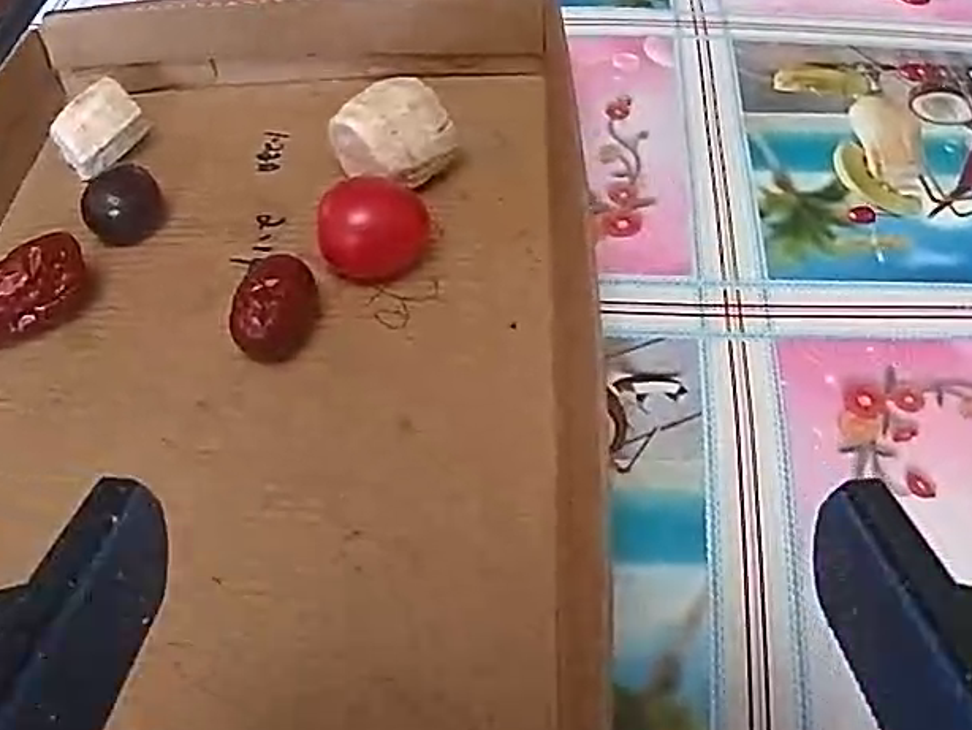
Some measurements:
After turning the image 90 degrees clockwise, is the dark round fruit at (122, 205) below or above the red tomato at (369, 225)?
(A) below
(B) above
(B) above
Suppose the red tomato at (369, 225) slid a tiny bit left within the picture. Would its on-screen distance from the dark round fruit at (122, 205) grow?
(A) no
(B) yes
(A) no
